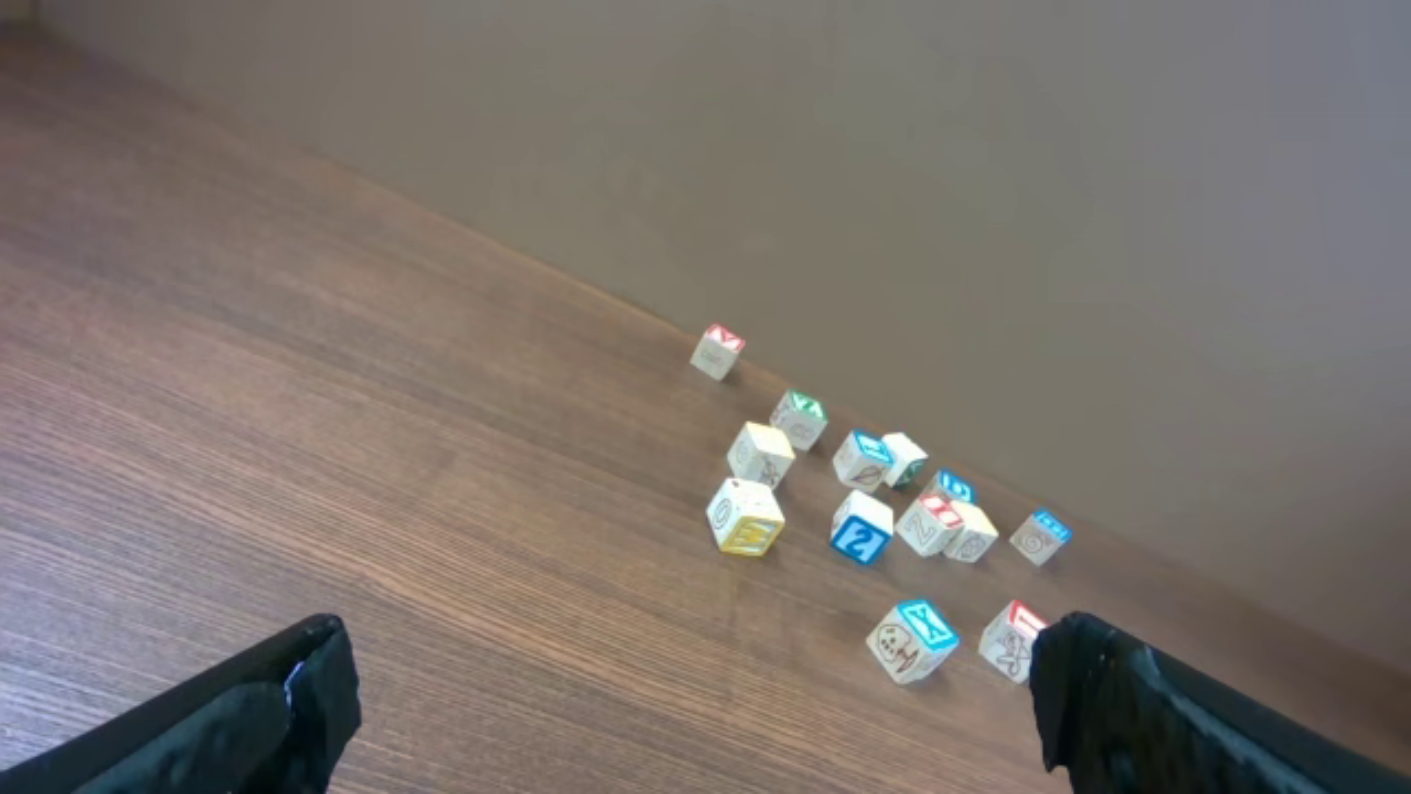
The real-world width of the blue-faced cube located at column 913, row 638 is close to 4.2 cm.
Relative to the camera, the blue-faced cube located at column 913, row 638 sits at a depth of 37.3 cm.
